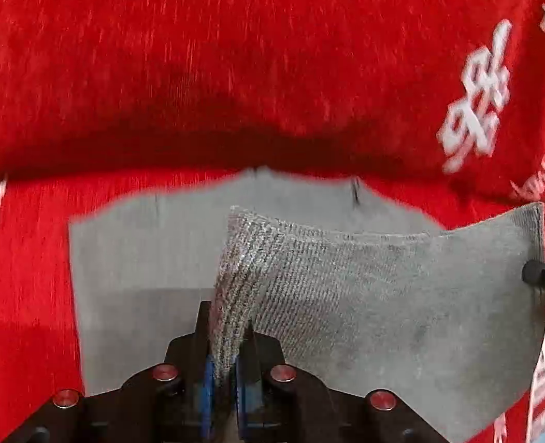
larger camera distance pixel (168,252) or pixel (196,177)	pixel (196,177)
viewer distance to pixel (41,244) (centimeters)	25.8
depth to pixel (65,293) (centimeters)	24.6
